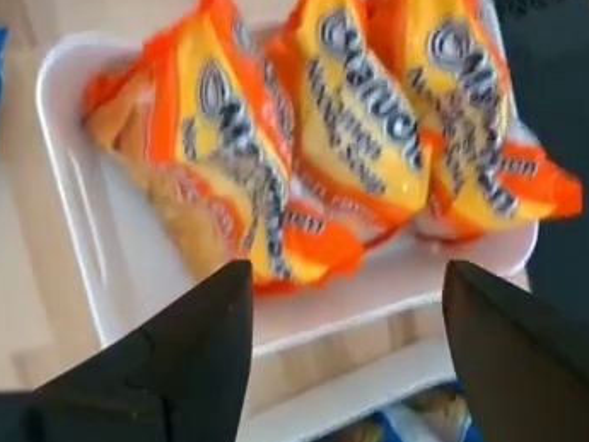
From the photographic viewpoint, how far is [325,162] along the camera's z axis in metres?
0.241

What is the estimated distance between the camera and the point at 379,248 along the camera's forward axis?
11.96 inches

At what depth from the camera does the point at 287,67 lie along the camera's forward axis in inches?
9.26

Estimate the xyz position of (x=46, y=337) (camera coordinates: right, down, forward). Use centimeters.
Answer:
(-12.6, 5.9, 28.5)

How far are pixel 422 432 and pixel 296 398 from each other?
0.076m

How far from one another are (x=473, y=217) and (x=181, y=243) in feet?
0.455

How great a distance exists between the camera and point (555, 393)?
0.069 meters

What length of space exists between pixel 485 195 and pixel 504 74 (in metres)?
0.050

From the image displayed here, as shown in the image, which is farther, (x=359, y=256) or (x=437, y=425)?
(x=437, y=425)

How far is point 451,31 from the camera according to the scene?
0.738 feet

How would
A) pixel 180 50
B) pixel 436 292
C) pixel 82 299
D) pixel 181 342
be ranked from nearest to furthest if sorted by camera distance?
pixel 181 342, pixel 180 50, pixel 436 292, pixel 82 299

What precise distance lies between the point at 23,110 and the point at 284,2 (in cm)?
14.8

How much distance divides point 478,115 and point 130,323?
0.197m

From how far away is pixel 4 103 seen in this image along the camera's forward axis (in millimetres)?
274

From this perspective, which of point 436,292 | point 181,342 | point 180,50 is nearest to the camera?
point 181,342

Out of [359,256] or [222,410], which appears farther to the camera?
[359,256]

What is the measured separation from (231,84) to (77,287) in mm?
153

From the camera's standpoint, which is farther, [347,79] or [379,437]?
[379,437]

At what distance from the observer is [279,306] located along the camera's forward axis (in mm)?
270

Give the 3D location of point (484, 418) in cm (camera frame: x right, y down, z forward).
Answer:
(3.0, 3.1, 8.9)

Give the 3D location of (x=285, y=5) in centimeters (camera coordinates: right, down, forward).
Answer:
(-0.5, -11.9, 30.2)

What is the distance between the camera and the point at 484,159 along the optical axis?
0.233 m

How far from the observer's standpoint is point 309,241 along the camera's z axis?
8.48 inches
